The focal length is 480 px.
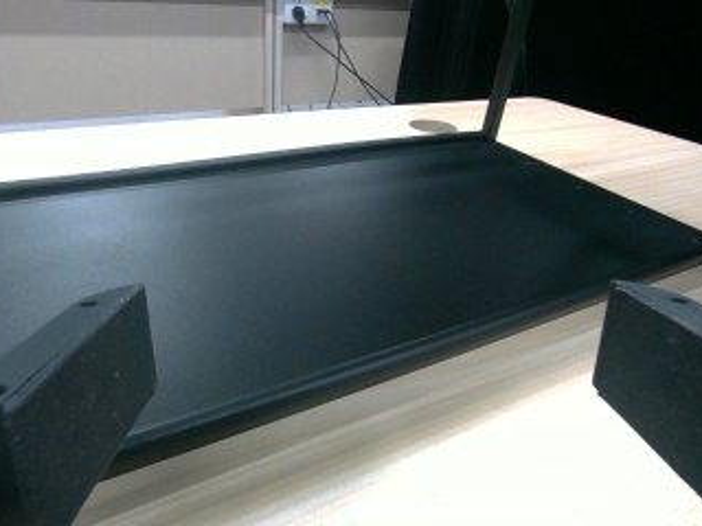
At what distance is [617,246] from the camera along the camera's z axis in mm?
266

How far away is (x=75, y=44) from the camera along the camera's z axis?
1.305 m

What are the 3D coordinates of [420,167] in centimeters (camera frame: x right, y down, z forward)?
(5.0, -6.9, 34.9)

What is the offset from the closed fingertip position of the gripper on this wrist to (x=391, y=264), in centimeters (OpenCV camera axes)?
(1.4, -0.7, 11.5)

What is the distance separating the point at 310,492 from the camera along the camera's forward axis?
0.435 ft

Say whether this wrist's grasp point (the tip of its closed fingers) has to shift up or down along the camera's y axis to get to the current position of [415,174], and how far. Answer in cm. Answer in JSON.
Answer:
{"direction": "up", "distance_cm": 7.0}

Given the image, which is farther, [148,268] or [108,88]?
[108,88]

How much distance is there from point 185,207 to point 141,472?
0.163 meters

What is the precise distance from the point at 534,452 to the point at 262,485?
0.085 m

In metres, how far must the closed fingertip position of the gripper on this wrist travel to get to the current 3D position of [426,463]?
0.063

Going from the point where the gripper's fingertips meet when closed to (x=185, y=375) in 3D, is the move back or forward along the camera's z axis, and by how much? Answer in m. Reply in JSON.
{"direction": "forward", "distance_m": 0.043}

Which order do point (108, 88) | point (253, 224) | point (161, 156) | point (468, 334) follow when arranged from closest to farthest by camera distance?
point (468, 334), point (253, 224), point (161, 156), point (108, 88)

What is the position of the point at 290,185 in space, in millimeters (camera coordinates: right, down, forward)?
(-38, -49, 300)

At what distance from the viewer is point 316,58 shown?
1.721 meters

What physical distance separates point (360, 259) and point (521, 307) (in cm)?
7.5

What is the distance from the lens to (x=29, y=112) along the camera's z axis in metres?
1.327

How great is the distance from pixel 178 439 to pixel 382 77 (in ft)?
6.366

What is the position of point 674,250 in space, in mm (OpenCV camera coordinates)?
(177, -7, 265)

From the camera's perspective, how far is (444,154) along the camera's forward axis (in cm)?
38.0

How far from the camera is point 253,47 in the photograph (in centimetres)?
157.4

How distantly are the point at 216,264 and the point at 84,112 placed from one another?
1.469 meters

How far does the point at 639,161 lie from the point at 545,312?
1.112 ft

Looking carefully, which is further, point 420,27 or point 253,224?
point 420,27

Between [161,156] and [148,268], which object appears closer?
[148,268]

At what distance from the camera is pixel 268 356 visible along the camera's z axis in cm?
16.8

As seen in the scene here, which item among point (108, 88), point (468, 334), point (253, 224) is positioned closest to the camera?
point (468, 334)

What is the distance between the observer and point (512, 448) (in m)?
0.152
